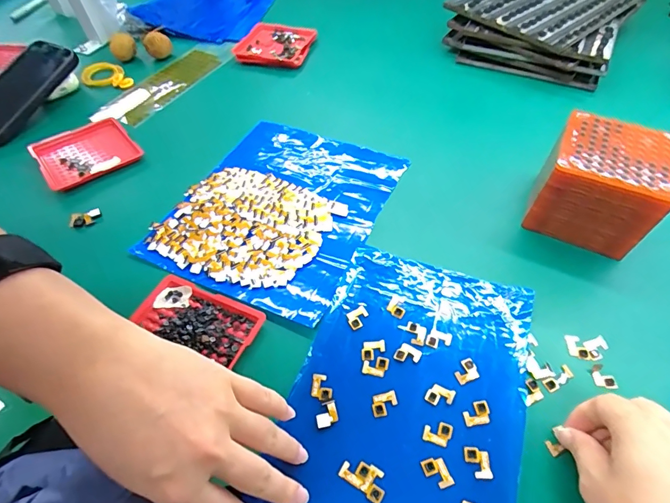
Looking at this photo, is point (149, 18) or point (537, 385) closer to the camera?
point (537, 385)

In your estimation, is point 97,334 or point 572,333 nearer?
point 97,334

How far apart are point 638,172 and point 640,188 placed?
0.018m

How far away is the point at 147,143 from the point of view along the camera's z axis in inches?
18.49

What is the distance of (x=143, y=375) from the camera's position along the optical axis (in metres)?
0.198

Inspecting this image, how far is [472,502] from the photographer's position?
9.78 inches

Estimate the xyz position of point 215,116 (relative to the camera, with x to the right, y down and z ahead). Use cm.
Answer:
(-15.5, -17.4, 52.5)

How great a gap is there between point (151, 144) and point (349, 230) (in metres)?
0.265

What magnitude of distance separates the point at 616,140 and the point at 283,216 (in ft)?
0.977

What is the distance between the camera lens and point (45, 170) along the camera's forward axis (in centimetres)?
43.5

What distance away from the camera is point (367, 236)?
0.379m

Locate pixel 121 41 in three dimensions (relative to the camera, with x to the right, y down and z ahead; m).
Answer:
(-0.303, -0.297, 0.574)

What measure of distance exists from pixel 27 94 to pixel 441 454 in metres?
0.631

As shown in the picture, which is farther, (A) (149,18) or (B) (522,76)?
(A) (149,18)

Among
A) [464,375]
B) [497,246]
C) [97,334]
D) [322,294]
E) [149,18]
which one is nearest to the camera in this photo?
[97,334]

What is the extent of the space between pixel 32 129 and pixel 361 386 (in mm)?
509

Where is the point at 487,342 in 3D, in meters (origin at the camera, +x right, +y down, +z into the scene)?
(0.118, 0.071, 0.313)

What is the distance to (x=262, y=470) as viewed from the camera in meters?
0.222

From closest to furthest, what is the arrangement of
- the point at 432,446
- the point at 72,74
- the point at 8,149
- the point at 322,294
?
the point at 432,446 → the point at 322,294 → the point at 8,149 → the point at 72,74

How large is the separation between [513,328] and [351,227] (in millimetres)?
165

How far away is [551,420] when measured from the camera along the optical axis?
10.95 inches

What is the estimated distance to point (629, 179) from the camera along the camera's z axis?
314 mm

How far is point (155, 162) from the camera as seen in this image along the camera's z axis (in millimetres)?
467
